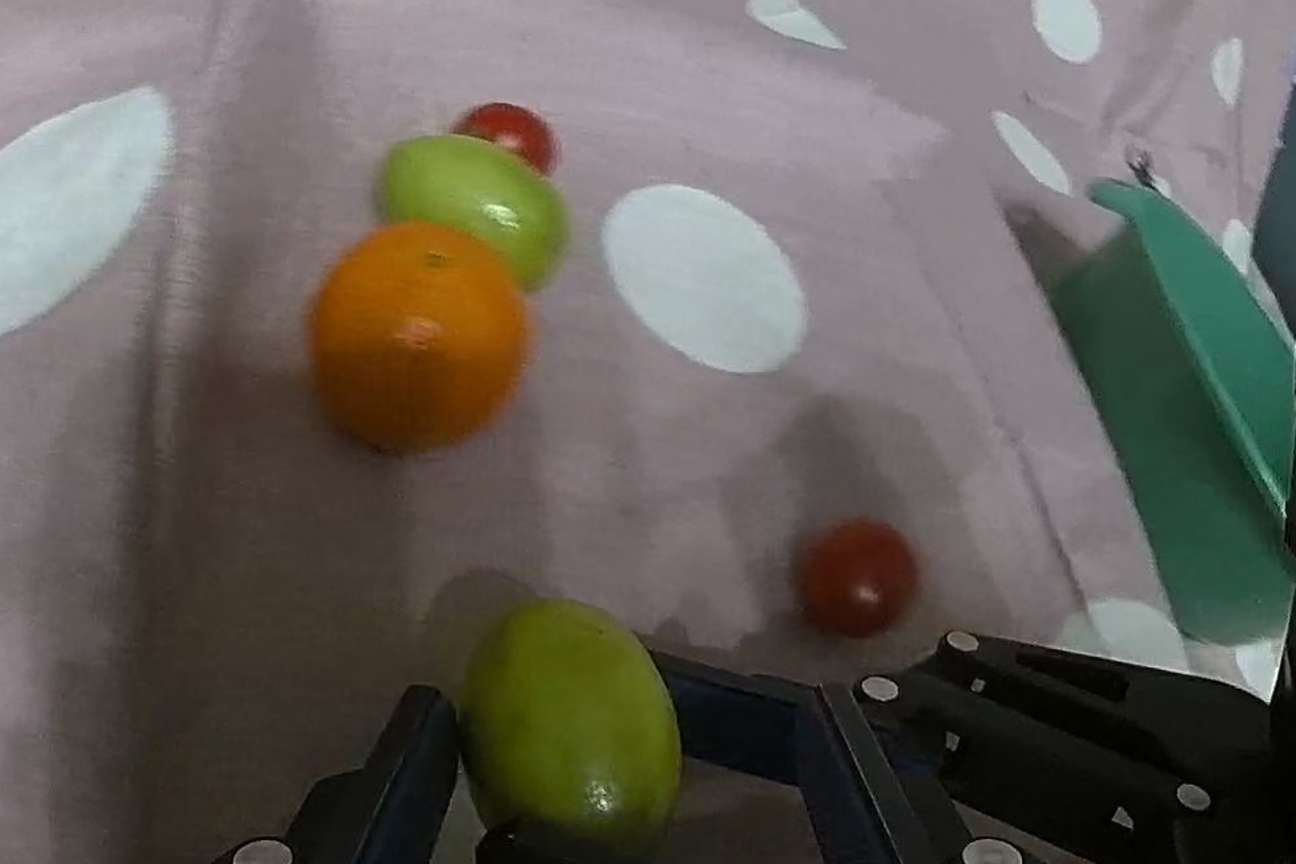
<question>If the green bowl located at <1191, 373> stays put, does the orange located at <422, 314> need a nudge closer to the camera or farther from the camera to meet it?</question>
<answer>farther</answer>
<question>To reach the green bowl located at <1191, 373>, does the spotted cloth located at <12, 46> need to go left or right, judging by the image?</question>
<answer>right</answer>
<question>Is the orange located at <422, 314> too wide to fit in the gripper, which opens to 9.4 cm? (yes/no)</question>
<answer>no</answer>
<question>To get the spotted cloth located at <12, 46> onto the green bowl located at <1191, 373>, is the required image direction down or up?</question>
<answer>down</answer>
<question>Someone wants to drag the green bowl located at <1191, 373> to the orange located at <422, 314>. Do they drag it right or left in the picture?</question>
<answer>left</answer>
